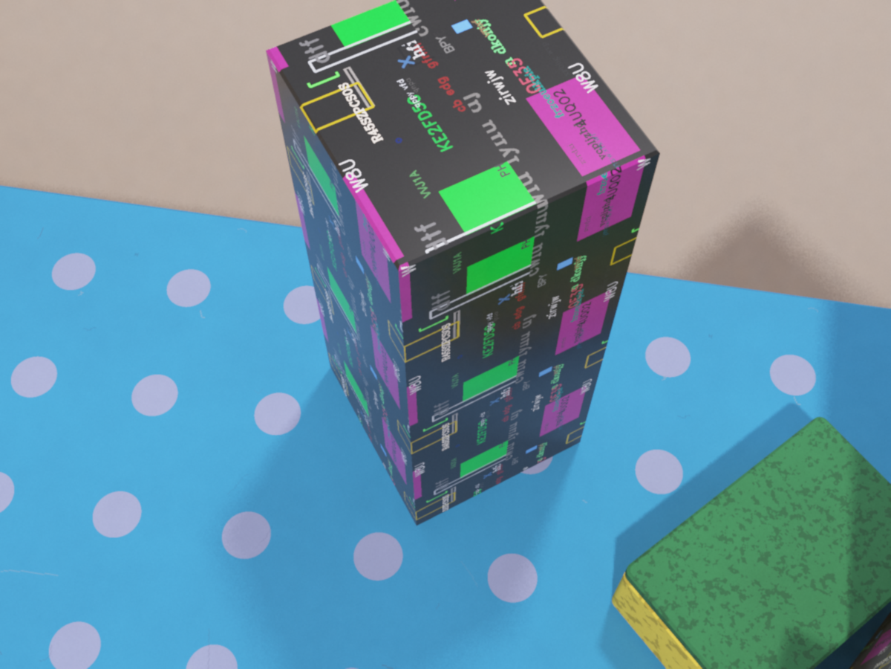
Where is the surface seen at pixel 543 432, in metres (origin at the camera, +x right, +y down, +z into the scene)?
(0.035, 0.035, 0.397)

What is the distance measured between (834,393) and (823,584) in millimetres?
101

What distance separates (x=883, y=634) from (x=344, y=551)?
189 millimetres

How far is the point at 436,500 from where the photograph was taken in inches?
15.71

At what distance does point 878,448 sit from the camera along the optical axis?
1.402ft

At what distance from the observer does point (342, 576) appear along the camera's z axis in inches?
15.89

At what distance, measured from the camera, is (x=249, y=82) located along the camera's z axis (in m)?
0.91

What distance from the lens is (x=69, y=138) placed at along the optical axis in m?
1.02

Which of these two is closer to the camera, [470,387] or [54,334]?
[470,387]

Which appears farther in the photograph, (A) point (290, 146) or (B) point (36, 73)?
(B) point (36, 73)

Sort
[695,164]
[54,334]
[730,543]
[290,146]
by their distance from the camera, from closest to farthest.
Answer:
[290,146] < [730,543] < [54,334] < [695,164]

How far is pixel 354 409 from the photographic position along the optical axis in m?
0.43

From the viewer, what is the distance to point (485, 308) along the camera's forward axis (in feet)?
0.95

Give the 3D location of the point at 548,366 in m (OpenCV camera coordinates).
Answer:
(0.032, 0.010, 0.346)

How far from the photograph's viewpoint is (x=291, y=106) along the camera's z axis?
0.933 ft

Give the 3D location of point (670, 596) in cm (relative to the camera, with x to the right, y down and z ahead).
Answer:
(7.3, 8.5, 36.0)

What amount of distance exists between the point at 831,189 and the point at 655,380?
536 millimetres

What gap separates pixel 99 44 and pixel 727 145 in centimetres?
50.9

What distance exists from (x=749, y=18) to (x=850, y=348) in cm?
38.5

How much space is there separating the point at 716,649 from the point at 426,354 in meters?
0.14

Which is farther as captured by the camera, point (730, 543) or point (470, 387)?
point (730, 543)

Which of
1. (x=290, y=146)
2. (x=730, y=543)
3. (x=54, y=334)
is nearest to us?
(x=290, y=146)

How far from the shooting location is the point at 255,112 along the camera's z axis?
3.083 feet
